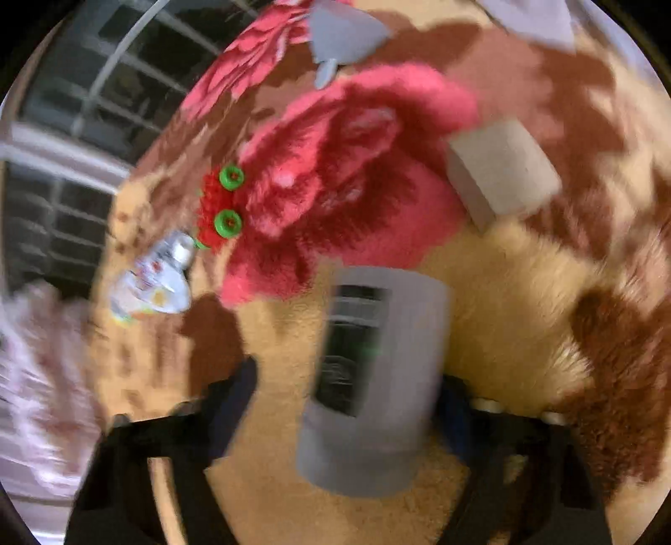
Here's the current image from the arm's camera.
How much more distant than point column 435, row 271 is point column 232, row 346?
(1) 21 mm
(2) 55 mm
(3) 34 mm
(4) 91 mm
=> 2
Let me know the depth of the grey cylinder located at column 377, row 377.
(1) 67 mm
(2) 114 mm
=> 1
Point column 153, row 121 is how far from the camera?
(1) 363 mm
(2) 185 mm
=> 1
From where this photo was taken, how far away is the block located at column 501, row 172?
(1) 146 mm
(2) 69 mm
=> 2
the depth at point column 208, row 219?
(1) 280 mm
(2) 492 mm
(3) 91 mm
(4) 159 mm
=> 4
